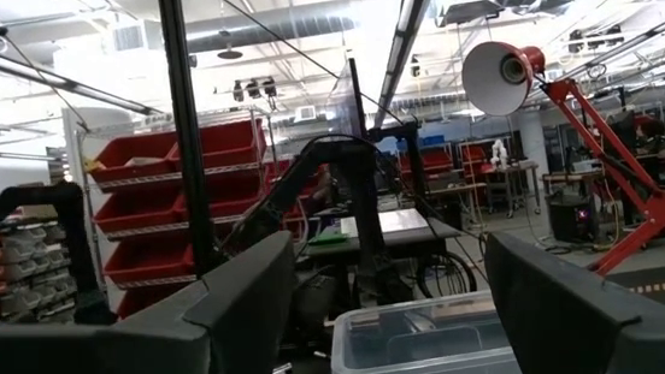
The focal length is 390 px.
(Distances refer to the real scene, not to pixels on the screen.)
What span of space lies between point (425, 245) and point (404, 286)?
48.8 centimetres

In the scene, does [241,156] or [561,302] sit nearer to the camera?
[561,302]

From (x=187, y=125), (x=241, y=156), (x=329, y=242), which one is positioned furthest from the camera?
(x=241, y=156)

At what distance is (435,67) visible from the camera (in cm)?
514.5

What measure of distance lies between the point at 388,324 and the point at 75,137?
347.4 centimetres

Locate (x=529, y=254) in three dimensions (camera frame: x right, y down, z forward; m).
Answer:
(0.044, 0.015, 0.085)

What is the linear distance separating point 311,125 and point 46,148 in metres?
3.416

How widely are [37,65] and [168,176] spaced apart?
2098mm

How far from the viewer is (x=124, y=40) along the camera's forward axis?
3.478 m

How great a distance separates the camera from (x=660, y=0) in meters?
4.186

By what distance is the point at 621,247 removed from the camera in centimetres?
61.8

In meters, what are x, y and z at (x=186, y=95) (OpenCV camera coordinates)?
(-0.292, -0.183, 0.789)

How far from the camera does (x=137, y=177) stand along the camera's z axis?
9.265ft

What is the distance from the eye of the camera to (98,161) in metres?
2.905

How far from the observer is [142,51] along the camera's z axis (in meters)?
3.492

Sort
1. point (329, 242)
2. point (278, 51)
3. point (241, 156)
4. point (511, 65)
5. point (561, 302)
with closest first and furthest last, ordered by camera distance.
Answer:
point (561, 302), point (511, 65), point (329, 242), point (241, 156), point (278, 51)

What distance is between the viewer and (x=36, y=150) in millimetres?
5114

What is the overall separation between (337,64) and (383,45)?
0.607 metres

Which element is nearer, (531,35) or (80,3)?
(80,3)

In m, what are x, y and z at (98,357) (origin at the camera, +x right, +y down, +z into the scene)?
(-0.022, 0.016, 0.038)

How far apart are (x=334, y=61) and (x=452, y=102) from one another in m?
1.765

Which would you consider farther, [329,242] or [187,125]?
[329,242]

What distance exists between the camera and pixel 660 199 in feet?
1.892
